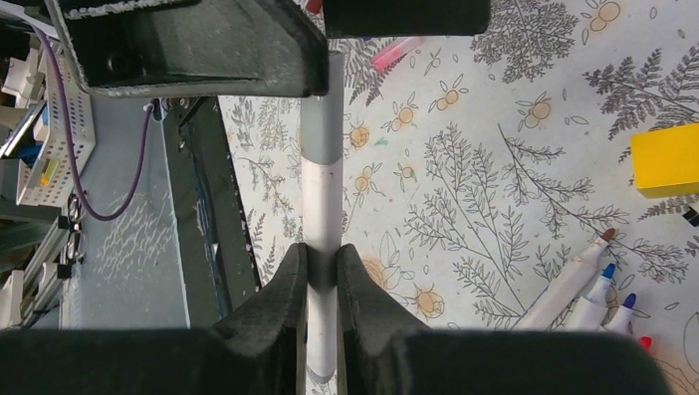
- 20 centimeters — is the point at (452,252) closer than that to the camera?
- no
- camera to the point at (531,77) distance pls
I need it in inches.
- It's roughly 10.3 inches from the lens.
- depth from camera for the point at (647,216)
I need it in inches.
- 8.3 inches from the camera.
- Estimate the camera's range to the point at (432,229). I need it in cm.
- The point at (432,229) sits about 28.7 centimeters away.
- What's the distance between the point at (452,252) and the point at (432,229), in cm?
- It comes to 2.1 centimeters.
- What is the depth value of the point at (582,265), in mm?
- It's roughly 216 millimeters from the lens.
